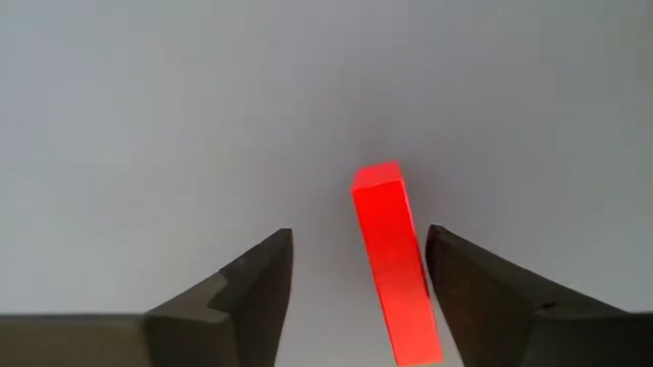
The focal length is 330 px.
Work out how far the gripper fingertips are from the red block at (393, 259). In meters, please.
It's 0.014 meters.
